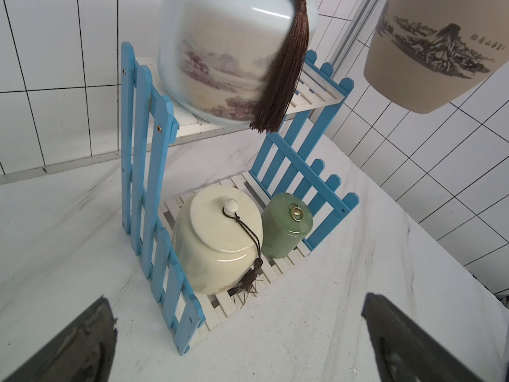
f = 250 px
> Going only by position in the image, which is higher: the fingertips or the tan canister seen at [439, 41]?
In the image, the tan canister seen at [439, 41] appears higher than the fingertips.
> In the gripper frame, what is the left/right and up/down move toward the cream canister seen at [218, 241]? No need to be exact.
To line the gripper up with the cream canister seen at [218, 241] in its own frame, it should move 0.02 meters to the left and 0.13 meters down.
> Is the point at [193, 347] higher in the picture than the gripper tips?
No.
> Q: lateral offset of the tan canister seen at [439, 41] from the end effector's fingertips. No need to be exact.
It's 0.17 meters to the right.
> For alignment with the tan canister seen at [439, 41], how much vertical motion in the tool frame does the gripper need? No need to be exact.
Estimate: 0.08 meters up.
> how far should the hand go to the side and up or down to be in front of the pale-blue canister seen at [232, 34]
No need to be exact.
Go 0.00 meters to the left and 0.08 meters up.
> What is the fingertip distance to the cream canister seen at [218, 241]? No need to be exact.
About 0.21 meters.
